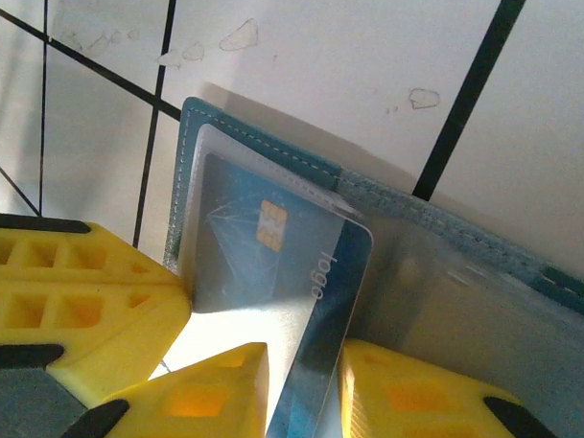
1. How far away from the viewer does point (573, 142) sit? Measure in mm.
63 mm
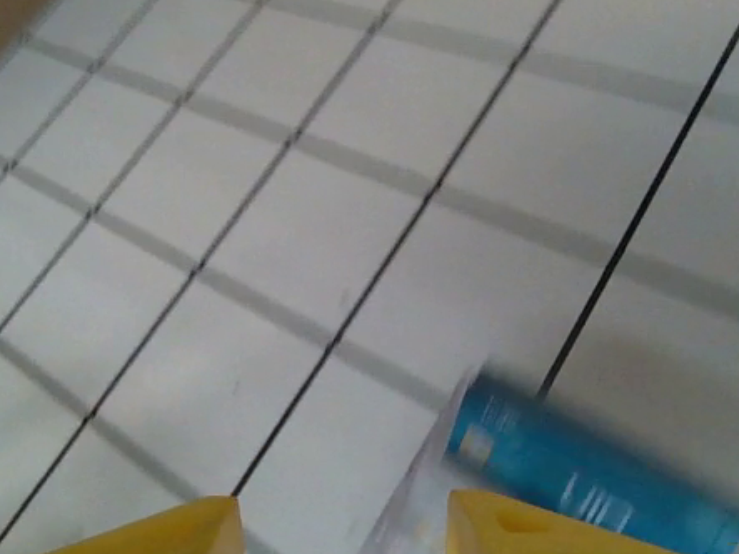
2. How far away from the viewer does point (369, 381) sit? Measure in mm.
317 mm
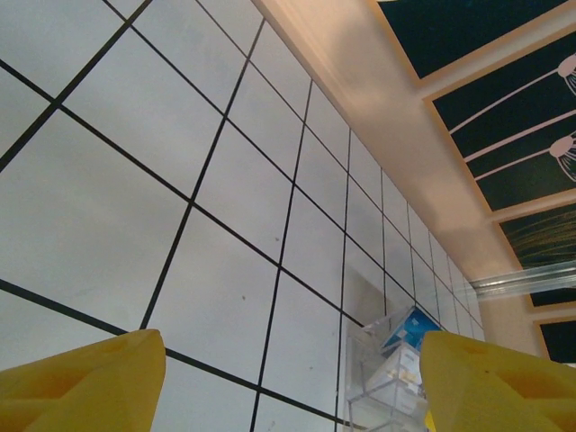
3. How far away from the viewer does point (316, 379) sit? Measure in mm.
302 mm
